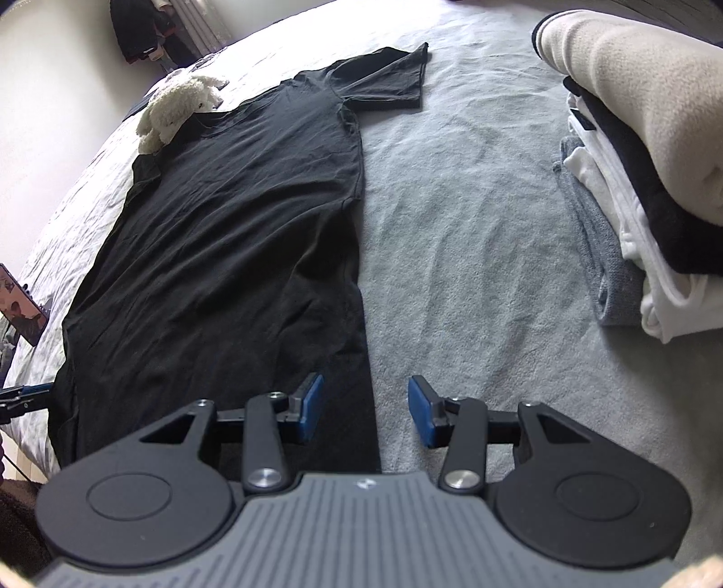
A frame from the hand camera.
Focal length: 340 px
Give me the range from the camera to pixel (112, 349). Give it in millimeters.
272
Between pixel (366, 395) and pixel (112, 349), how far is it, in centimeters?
27.8
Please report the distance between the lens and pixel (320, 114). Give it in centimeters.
35.1
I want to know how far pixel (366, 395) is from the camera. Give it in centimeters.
17.3
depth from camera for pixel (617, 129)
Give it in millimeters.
109
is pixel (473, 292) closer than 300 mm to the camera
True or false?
true
